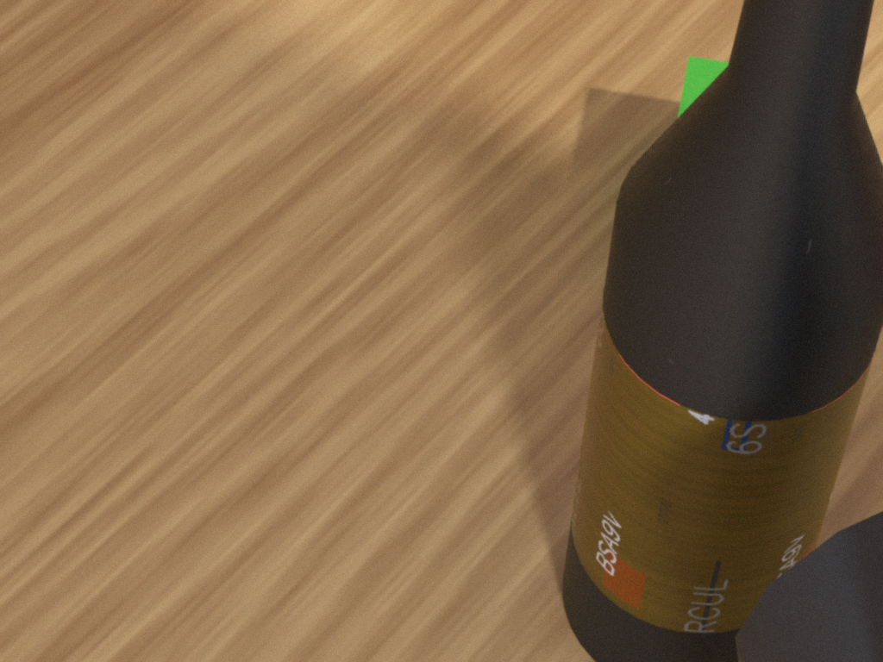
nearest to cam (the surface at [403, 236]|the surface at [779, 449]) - The surface at [779, 449].
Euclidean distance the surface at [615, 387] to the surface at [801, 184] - 10 cm.
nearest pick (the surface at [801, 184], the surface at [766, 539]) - The surface at [801, 184].
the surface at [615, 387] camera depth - 62 cm.
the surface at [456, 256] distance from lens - 82 cm.
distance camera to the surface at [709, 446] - 60 cm.
